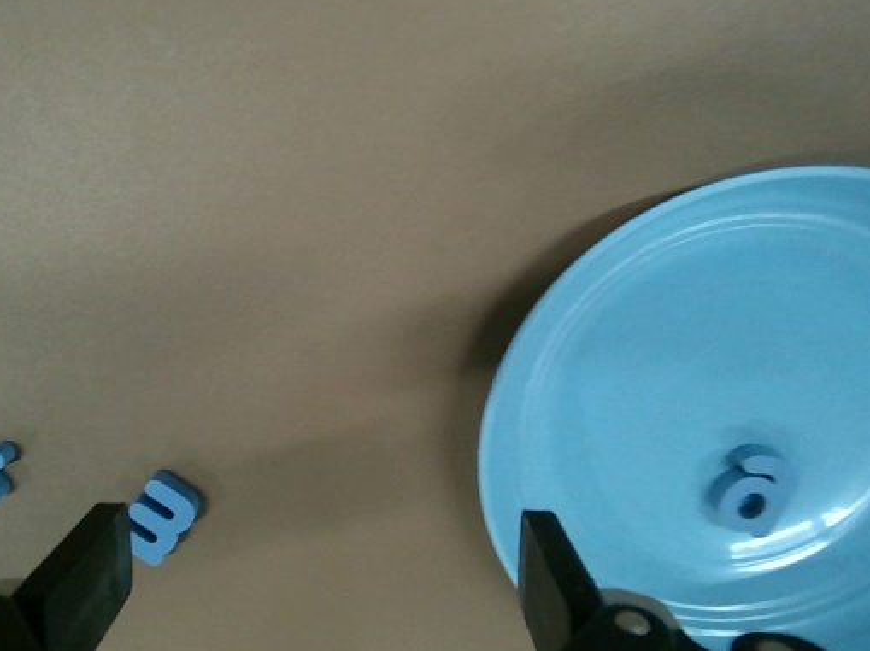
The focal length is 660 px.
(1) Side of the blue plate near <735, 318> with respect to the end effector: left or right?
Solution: Right
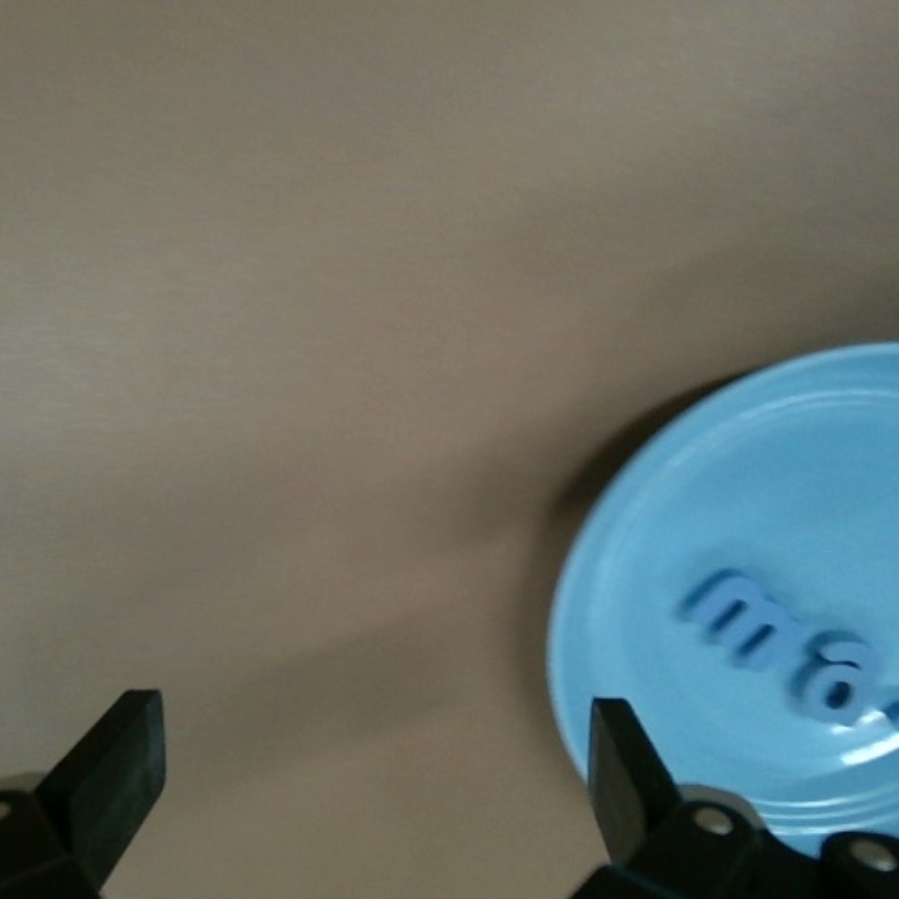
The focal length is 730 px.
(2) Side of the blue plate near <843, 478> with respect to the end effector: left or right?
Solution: Right
